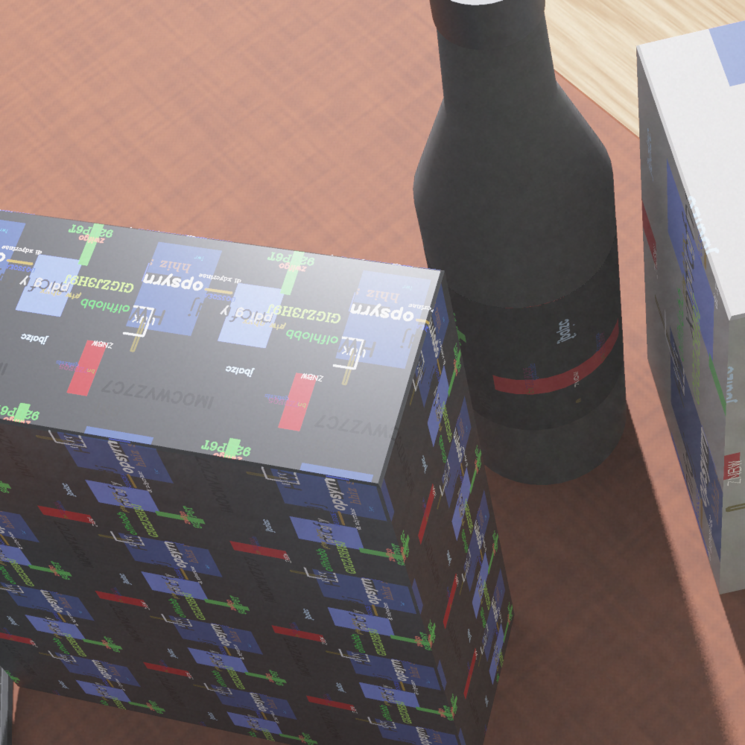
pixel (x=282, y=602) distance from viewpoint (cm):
48.4
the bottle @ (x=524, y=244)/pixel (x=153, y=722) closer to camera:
bottle @ (x=524, y=244)
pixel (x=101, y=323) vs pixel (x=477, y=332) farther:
pixel (x=477, y=332)
